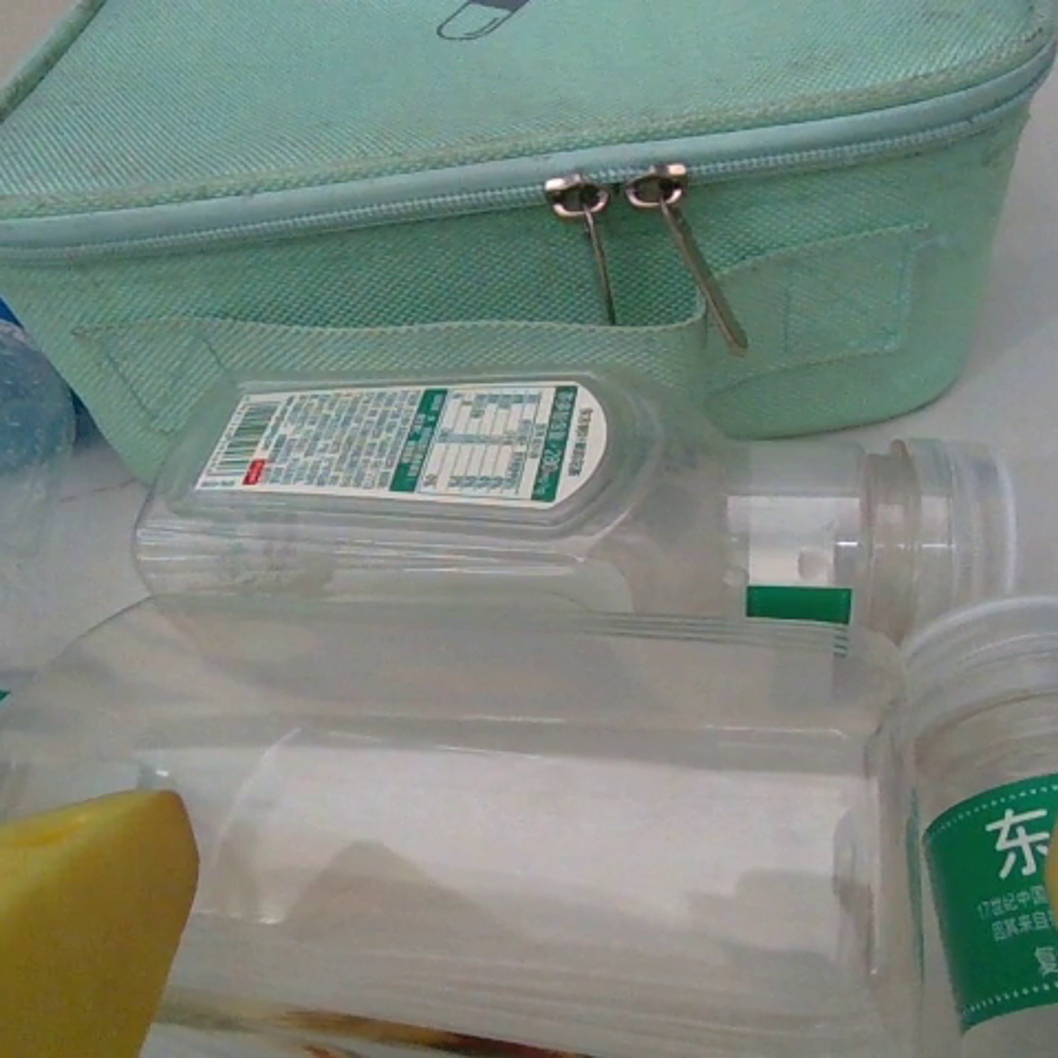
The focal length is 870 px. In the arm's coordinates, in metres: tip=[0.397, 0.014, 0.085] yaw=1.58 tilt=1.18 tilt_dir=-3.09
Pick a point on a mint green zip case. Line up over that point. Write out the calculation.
Mint green zip case: at (571, 133)
Going straight down, the gripper lands at: (667, 998)
Offset right in the picture ≈ -0.008 m
Offset up in the picture ≈ 0.135 m
Picture right, in the arm's axes = (cos(yaw), sin(yaw)) = (cos(1.58), sin(1.58)) = (-0.009, 1.000)
Picture up, in the arm's axes = (-sin(yaw), cos(yaw)) = (-1.000, -0.009)
Move = offset right * picture right + offset up * picture up = -0.008 * (-0.009, 1.000) + 0.135 * (-1.000, -0.009) = (-0.135, -0.009) m
New position = tip + move = (0.397, 0.014) + (-0.135, -0.009) = (0.262, 0.005) m
Length of the move = sqrt((-0.135)^2 + (-0.009)^2) = 0.135 m
Lined up before moving (within 0.02 m)? 0.135 >= 0.02, so no
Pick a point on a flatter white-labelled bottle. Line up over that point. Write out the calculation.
Flatter white-labelled bottle: at (417, 497)
Going straight down, the gripper lands at: (667, 998)
Offset right in the picture ≈ -0.038 m
Offset up in the picture ≈ 0.068 m
Picture right, in the arm's axes = (cos(yaw), sin(yaw)) = (cos(1.58), sin(1.58)) = (-0.009, 1.000)
Picture up, in the arm's axes = (-sin(yaw), cos(yaw)) = (-1.000, -0.009)
Move = offset right * picture right + offset up * picture up = -0.038 * (-0.009, 1.000) + 0.068 * (-1.000, -0.009) = (-0.068, -0.039) m
New position = tip + move = (0.397, 0.014) + (-0.068, -0.039) = (0.329, -0.025) m
Length of the move = sqrt((-0.068)^2 + (-0.039)^2) = 0.078 m
Lined up before moving (within 0.02 m)? 0.078 >= 0.02, so no
